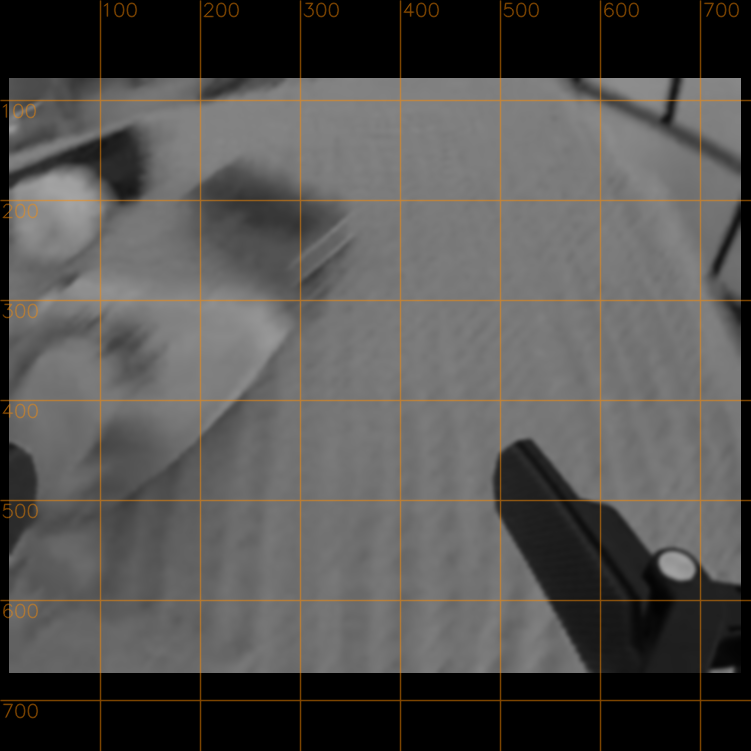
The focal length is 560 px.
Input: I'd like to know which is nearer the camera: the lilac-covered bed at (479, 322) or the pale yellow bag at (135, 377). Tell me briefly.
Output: Should be the pale yellow bag.
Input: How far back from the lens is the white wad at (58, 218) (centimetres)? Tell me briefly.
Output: The camera is 25.4 centimeters from the white wad at (58, 218).
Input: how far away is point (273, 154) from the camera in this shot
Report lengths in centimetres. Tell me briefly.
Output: It's roughly 32.0 centimeters from the lens.
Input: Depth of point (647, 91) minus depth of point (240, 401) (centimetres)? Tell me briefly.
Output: Point (647, 91) is 74.8 centimeters farther back.
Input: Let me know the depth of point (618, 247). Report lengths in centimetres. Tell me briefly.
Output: Around 25.1 centimeters.
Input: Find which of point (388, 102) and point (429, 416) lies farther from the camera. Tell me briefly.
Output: It's point (388, 102).
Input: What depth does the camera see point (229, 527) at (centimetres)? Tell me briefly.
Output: It's roughly 20.2 centimeters from the lens.
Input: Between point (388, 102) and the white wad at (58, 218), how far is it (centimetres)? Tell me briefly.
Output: I get 22.4 centimeters.
